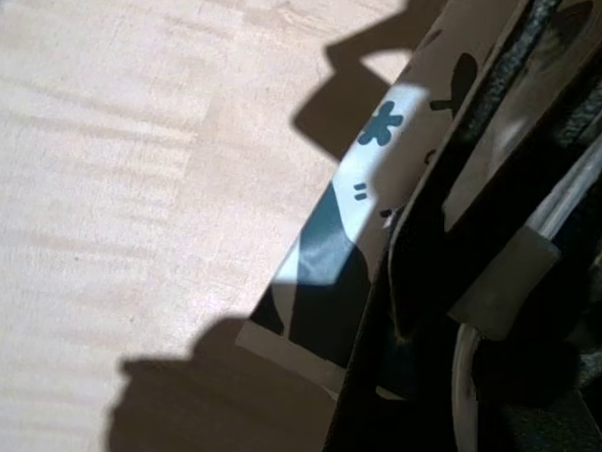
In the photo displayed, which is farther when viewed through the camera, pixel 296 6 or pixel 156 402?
pixel 296 6

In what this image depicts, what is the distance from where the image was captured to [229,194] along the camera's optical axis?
0.702 ft

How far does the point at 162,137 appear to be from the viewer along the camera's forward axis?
217mm

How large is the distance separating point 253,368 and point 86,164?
0.285 ft

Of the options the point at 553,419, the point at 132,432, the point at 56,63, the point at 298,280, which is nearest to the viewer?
the point at 553,419

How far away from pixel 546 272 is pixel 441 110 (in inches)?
3.39

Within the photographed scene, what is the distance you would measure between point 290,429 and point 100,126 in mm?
119

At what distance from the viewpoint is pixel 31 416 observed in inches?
7.56

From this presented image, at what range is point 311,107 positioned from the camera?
224mm

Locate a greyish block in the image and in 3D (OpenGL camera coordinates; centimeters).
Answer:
[507,284], at (2.1, -0.6, -6.1)

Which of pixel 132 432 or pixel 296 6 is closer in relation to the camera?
pixel 132 432

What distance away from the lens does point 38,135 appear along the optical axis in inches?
8.38

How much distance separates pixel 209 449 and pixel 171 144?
101 mm

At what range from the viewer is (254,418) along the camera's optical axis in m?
0.197

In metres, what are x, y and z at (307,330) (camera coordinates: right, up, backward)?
(0.002, -0.022, -0.127)

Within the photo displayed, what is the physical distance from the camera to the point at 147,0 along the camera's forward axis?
0.228 m

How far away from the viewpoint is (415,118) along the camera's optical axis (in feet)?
0.460

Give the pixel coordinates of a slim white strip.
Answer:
[464,415]

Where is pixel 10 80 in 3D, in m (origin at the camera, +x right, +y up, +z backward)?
(-0.095, 0.048, -0.216)
